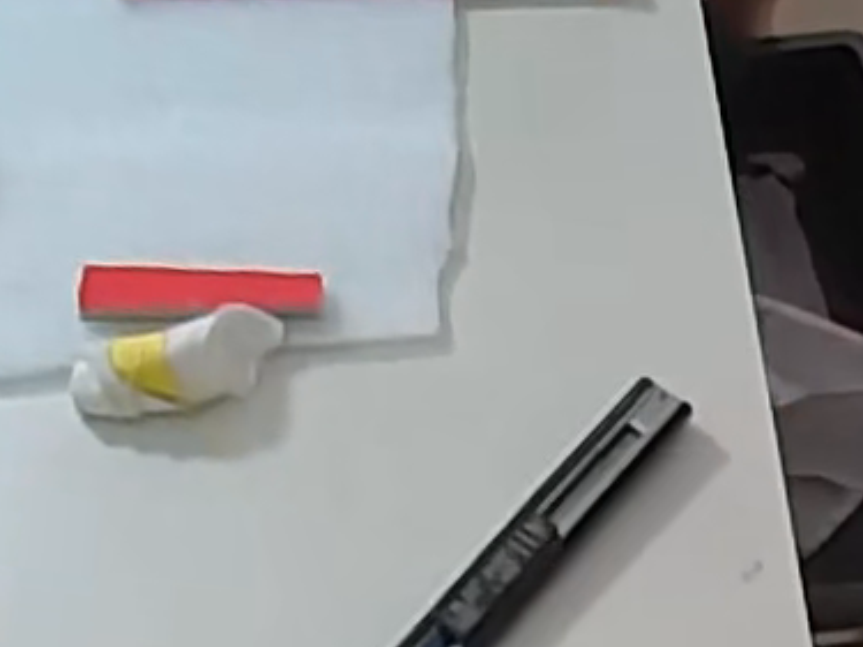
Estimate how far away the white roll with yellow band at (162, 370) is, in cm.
36.9
